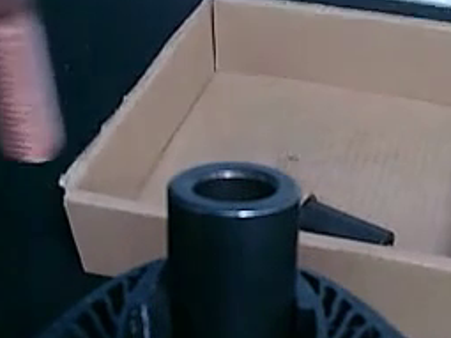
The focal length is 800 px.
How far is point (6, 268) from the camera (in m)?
0.305
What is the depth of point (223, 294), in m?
0.112
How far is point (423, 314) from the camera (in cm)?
26.8
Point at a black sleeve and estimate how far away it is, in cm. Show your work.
Location: (232, 268)
Edges: (169, 290), (294, 296)
Size in the image = sqrt((294 - 169)**2 + (296 - 290)**2) = 125 px
Real size ~ 1.8 cm
Depth = focal length * real size / size in the image = 800 * 1.8 / 125 = 11.5 cm
